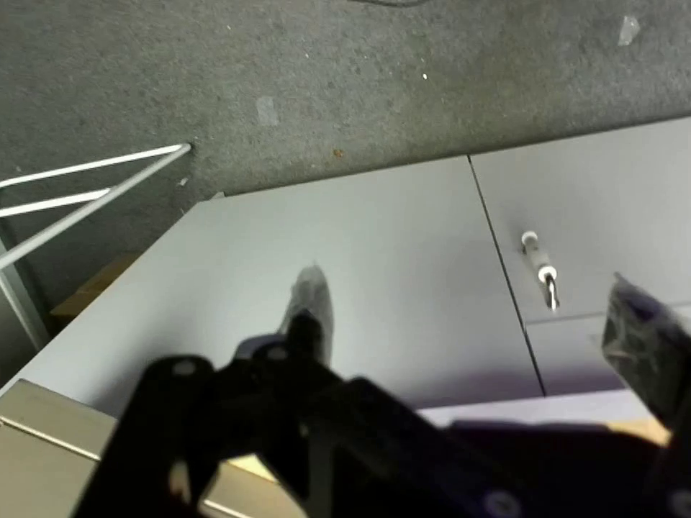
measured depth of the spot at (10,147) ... 139.6cm
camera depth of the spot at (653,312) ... 13.8cm
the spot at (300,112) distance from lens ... 119.5cm
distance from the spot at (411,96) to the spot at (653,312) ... 106.6cm
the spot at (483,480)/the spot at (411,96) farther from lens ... the spot at (411,96)
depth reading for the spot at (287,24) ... 112.4cm
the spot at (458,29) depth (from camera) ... 106.7cm
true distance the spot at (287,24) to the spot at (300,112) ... 18.4cm
